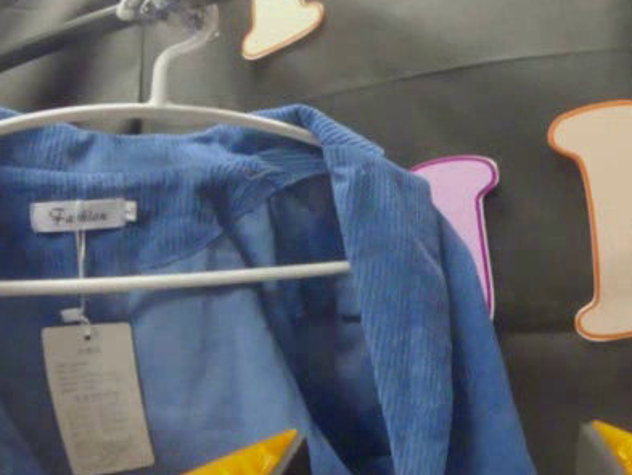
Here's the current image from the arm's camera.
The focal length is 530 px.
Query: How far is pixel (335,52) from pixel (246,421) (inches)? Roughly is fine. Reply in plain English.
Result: A string stretched from pixel (335,52) to pixel (246,421) would measure 25 inches.
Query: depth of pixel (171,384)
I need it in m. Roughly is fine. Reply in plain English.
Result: Pixel (171,384) lies at roughly 0.25 metres from the camera.
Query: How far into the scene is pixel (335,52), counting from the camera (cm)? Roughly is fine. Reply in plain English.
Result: Pixel (335,52) is at a depth of 72 centimetres.
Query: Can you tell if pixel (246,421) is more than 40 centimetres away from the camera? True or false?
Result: false
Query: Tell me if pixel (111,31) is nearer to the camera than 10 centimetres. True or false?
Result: false
